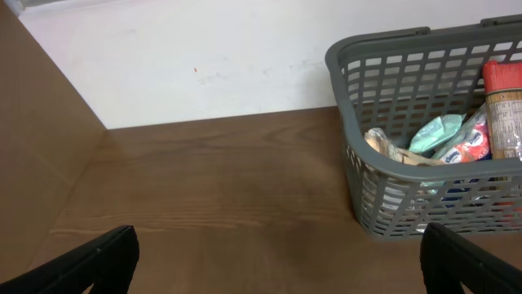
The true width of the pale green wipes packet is 4.5 centimetres.
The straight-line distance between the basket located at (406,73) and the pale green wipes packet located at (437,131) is 13.5 centimetres.
